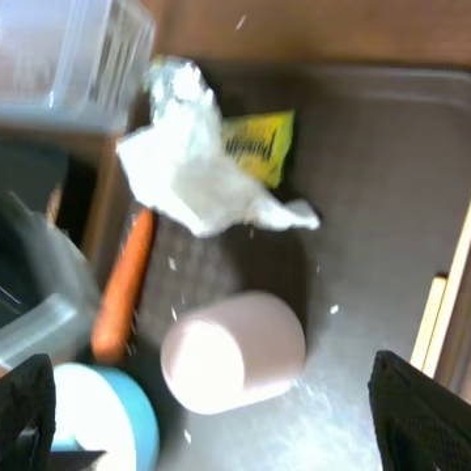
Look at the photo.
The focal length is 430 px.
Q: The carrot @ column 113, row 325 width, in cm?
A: 2.7 centimetres.
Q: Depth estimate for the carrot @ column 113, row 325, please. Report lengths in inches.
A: 14.1 inches.
